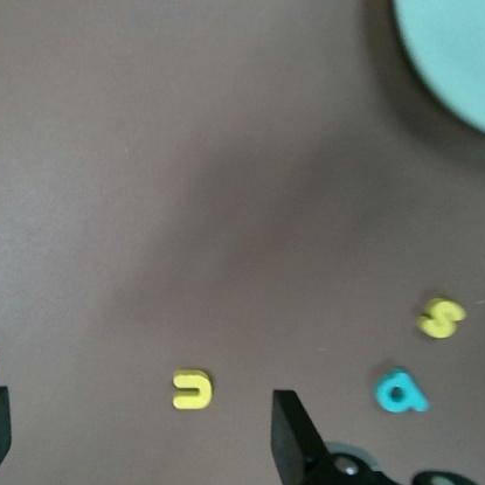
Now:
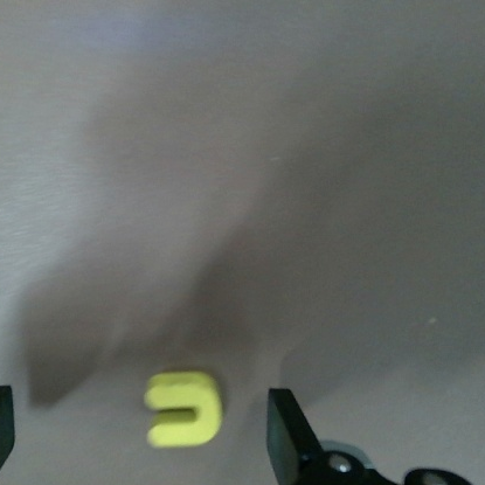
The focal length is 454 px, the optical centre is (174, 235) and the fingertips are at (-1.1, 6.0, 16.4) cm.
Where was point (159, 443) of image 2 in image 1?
[179, 406]
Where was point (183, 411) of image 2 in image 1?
[193, 390]
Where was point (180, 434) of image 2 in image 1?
[190, 402]
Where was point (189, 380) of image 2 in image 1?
[196, 373]
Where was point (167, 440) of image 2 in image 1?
[183, 405]
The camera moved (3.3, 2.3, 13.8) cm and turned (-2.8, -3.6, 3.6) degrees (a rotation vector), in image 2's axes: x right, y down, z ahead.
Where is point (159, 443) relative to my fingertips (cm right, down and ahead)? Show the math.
Match in image 1: (179, 406)
Lens distortion: small
Corrected for the turn = (179, 406) rotated by (2.8, 3.6, -3.6) degrees = (217, 380)
Disparity in y = 380 - 443 = -63 px
Pixels from centre = 380 - 235 = 145 px
Depth = (focal length · move down - pixels from centre · move ahead) / disparity = (454 · 2.3 - 145 · 13.8) / (-63) = (1044.2 - 2001) / (-63) = -956.8 / (-63) = 15.2 cm
Right of the camera = (x - centre x) · depth / focal length = (159 - 174) · 15.2 / 454 = -0.5 cm
Down from the camera = (y - centre y) · depth / focal length = (443 - 235) · 15.2 / 454 = 7.0 cm
Offset = (right, down, depth) - fingertips = (-0.5, 7.0, 15.2) - (-1.1, 6.0, 16.4) = (0.6, 1.0, -1.2) cm
Would closing now pinch that exact spot? yes
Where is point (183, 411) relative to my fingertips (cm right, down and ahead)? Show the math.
Match in image 1: (193, 390)
Lens distortion: small
Corrected for the turn = (193, 390) rotated by (2.8, 3.6, -3.6) degrees = (230, 364)
Disparity in x = 230 - 183 = 47 px
Pixels from centre = 230 - 174 = 56 px
Depth = (focal length · move right - pixels from centre · move ahead) / disparity = (454 · 3.3 - 56 · 13.8) / 47 = (1498.2 - 772.8) / 47 = 725.4 / 47 = 15.4 cm
Right of the camera = (x - centre x) · depth / focal length = (183 - 174) · 15.4 / 454 = 0.3 cm
Down from the camera = (y - centre y) · depth / focal length = (411 - 235) · 15.4 / 454 = 6.0 cm
Offset = (right, down, depth) - fingertips = (0.3, 6.0, 15.4) - (-1.1, 6.0, 16.4) = (1.4, 0.0, -1.0) cm
Would closing now pinch that exact spot? yes
